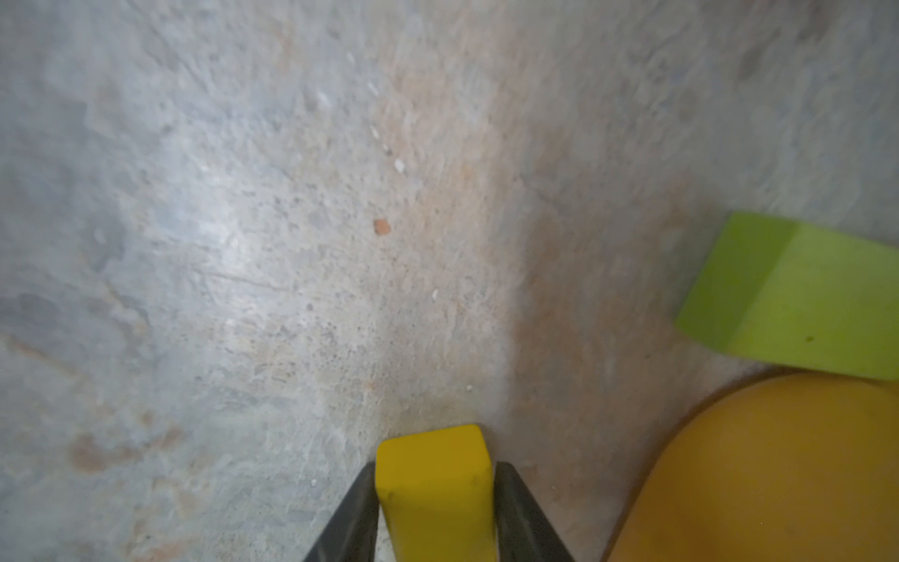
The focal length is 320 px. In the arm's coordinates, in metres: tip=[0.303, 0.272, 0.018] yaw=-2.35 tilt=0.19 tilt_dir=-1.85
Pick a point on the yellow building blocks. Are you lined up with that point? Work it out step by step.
Yellow building blocks: at (433, 497)
Where the gripper would land: (438, 476)
Offset right in the picture: about -0.004 m
Offset up in the picture: about 0.009 m (measured in the arm's xy plane; from this camera angle, the point appears below the landing spot)
Picture right, in the arm's axes = (cos(yaw), sin(yaw)) = (cos(-2.35), sin(-2.35)) = (-0.703, -0.711)
Picture up, in the arm's axes = (-sin(yaw), cos(yaw)) = (0.711, -0.703)
Move = offset right * picture right + offset up * picture up = -0.004 * (-0.703, -0.711) + 0.009 * (0.711, -0.703) = (0.009, -0.003) m
Target = tip + move = (0.303, 0.272) + (0.009, -0.003) = (0.312, 0.269) m
Length of the move = sqrt(0.009^2 + (-0.003)^2) = 0.009 m
Lined up (within 0.02 m)? 0.009 < 0.02, so yes
